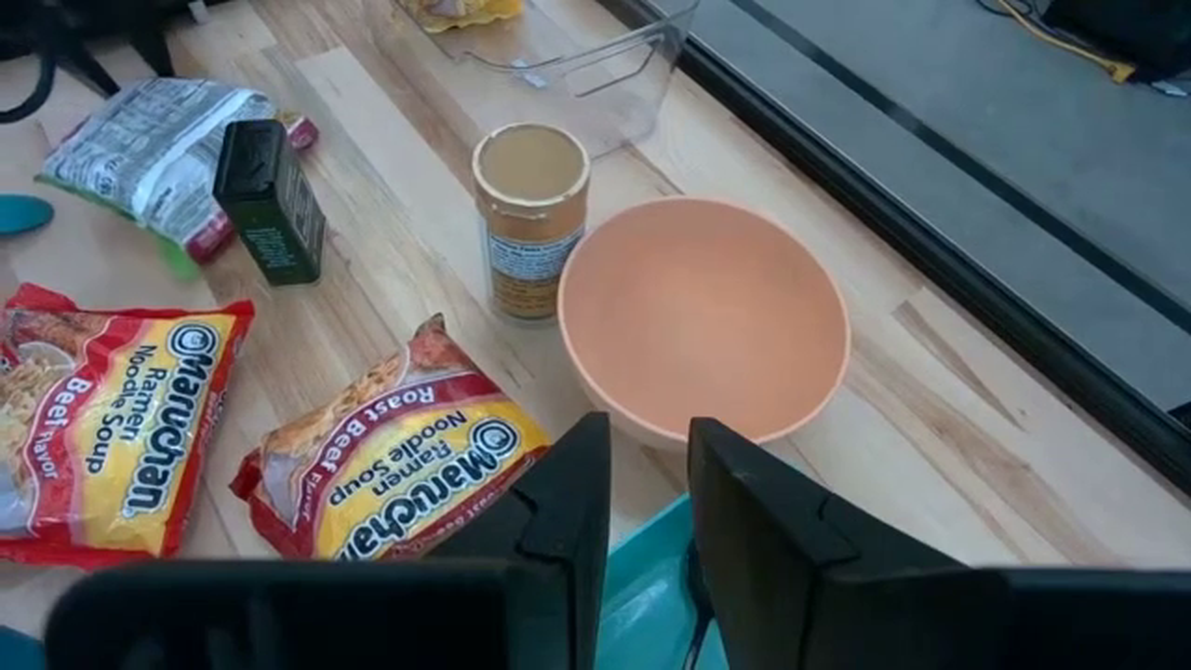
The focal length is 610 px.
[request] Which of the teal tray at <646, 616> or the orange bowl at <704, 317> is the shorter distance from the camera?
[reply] teal tray
